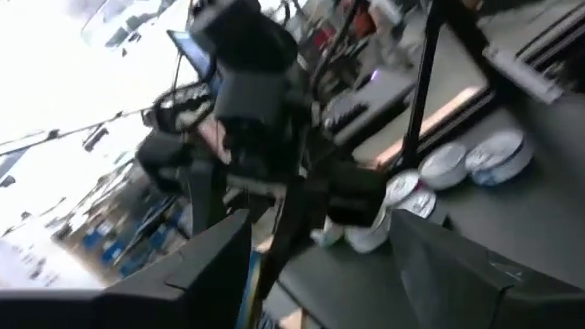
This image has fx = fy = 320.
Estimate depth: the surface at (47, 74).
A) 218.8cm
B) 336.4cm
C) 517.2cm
B)
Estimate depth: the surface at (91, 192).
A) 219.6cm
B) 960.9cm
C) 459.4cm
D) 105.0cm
C)
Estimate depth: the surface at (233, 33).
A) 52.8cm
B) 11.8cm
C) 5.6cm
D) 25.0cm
D)
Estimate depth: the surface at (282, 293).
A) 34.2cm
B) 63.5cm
B)
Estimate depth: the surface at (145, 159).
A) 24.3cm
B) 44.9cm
A)
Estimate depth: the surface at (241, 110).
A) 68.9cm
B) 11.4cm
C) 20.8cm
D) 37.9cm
C)
